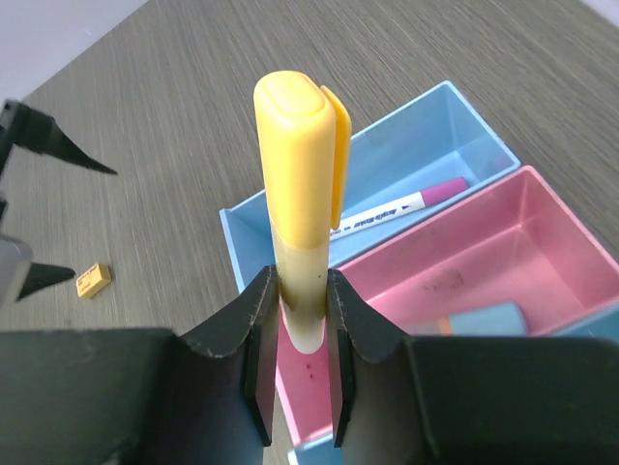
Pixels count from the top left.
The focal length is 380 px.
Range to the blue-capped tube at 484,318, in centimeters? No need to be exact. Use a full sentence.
The distance between the lens and the blue-capped tube at 484,318 is 22 cm.

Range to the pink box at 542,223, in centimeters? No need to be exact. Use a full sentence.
The distance between the lens and the pink box at 542,223 is 21 cm.

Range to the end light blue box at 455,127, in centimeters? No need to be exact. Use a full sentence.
The distance between the lens and the end light blue box at 455,127 is 25 cm.

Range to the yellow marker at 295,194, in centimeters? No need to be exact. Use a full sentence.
The distance between the lens and the yellow marker at 295,194 is 9 cm.

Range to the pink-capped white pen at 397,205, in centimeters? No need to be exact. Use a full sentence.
The distance between the lens and the pink-capped white pen at 397,205 is 28 cm.

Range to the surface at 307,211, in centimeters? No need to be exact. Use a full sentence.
The distance between the lens and the surface at 307,211 is 9 cm.

